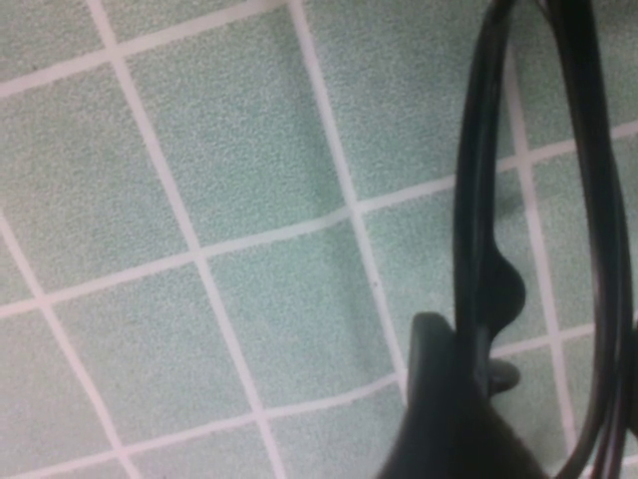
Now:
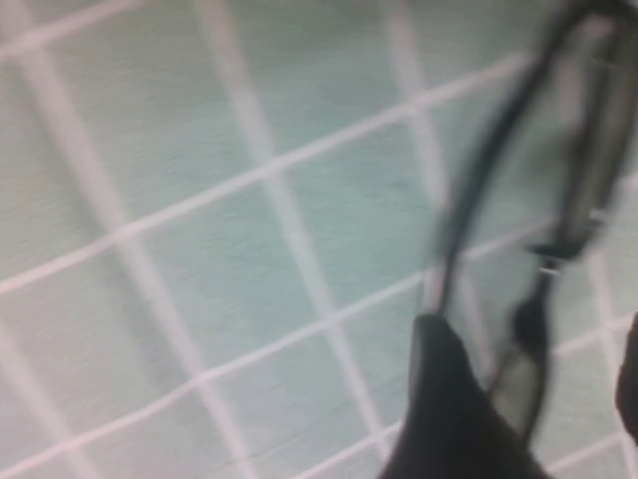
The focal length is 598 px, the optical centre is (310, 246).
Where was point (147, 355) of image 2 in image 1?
[358, 339]
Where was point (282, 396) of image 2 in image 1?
hidden
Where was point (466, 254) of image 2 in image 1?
out of view
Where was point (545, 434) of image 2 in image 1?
out of view
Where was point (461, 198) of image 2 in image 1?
out of view
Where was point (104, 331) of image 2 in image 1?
[322, 307]
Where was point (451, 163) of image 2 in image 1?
out of view
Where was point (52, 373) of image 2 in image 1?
[263, 340]
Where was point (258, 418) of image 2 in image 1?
hidden
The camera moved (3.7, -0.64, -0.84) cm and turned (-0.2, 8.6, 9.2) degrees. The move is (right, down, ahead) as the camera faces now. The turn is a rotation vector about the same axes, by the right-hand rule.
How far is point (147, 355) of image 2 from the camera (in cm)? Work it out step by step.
Match in image 1: (358, 339)
Lens distortion: small
With the camera's turn undone = (358, 339) rotated by (0.2, -8.6, -9.2) degrees = (283, 335)
Parallax in x = 283 − 147 = 136 px
Pixels from centre = 283 − 310 = -27 px
Depth = (focal length × move right − pixels from centre × move ahead) ÷ parallax = (598 × 3.7 − (-27) × (-0.84)) ÷ 136 = (2212.6 − 22.68) ÷ 136 = 2189.92 ÷ 136 = 16.1 cm
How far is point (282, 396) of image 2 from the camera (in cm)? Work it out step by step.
Match in image 1: hidden, so can't triangulate
Estimated depth ≈ 17.7 cm
